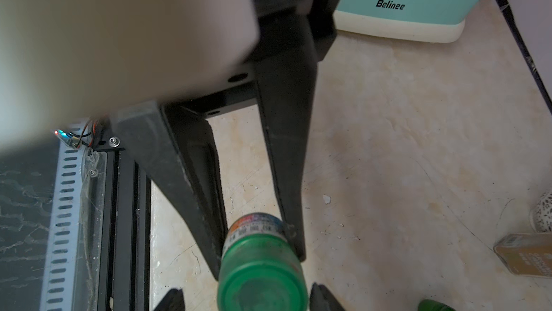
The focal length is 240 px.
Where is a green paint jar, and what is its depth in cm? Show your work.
Location: (262, 296)
Edge pixels: (218, 286), (301, 267)
Size in pixels = √((301 − 218)² + (286 − 267)²) = 85 px
True size ≈ 3.1 cm
Depth = focal length × true size / size in pixels = 240 × 3.1 / 85 = 8.8 cm
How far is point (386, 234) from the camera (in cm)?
35.0
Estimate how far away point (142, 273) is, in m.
0.32
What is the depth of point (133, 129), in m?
0.08
